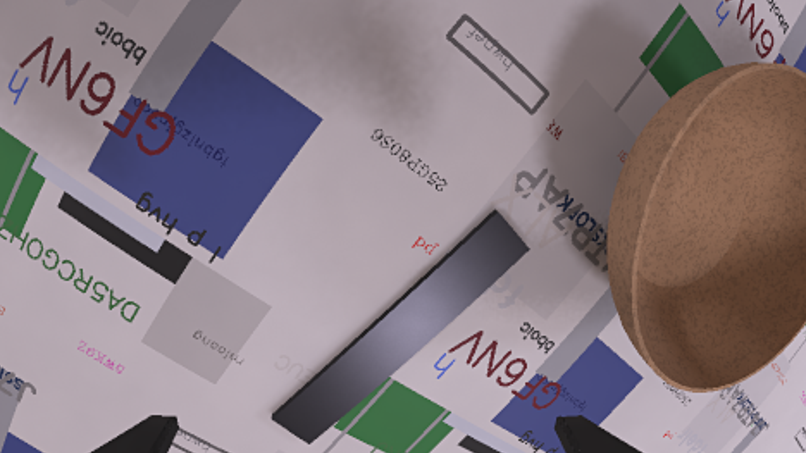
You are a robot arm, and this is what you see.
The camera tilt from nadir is 21°.
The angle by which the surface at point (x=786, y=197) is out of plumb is 38°.
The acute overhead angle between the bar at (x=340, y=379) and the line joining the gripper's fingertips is 44°.
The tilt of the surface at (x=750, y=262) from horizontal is 45°.
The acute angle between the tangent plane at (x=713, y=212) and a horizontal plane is 0°.
